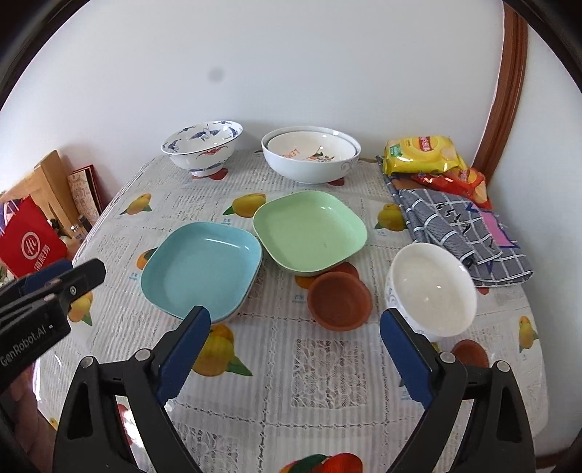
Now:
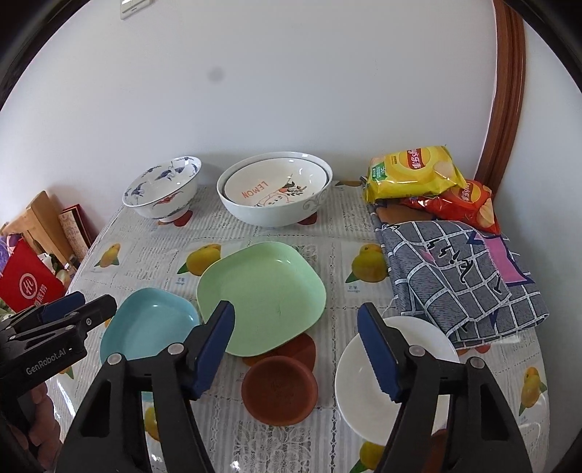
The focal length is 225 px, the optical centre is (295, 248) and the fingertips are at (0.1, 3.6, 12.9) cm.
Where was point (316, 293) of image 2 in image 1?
[356, 231]
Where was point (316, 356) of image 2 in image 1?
[360, 279]
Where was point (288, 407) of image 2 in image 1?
[347, 315]
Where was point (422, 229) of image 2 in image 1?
[431, 195]
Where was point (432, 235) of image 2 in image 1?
[439, 200]
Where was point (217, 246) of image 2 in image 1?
[261, 194]
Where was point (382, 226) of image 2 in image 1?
[400, 190]
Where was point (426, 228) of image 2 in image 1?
[434, 195]
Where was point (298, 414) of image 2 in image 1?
[356, 321]
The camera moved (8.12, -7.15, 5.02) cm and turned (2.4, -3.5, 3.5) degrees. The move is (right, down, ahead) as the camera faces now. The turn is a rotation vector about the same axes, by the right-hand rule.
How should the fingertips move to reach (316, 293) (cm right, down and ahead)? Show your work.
In image 1: (356, 231)
Lens distortion: small
Without the rotation = (356, 231) rotated by (-2.4, 3.5, -3.5) degrees = (370, 236)
Disparity in y = 236 - 293 = -57 px
Pixels from centre = 236 - 248 = -12 px
Depth = (focal length * move down - pixels from centre * move ahead) / disparity = (225 * (-7.15) - (-12) * 5.02) / (-57) = (-1608.75 - (-60.24)) / (-57) = -1548.51 / (-57) = 27.2 cm
Right of the camera: about 2.6 cm
Down from the camera: about 5.6 cm
Offset = (right, down, depth) - fingertips = (2.6, 5.6, 27.2) - (0.1, 3.6, 12.9) = (2.5, 2.0, 14.3) cm
Would closing now pinch that exact spot? no
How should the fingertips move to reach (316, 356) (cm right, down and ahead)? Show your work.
In image 1: (360, 279)
Lens distortion: too large to triangulate
Estimated depth: about 22.7 cm
Right of the camera: about 2.3 cm
Down from the camera: about 11.8 cm
Offset = (right, down, depth) - fingertips = (2.3, 11.8, 22.7) - (0.1, 3.6, 12.9) = (2.2, 8.2, 9.8) cm
Would closing now pinch that exact spot? no
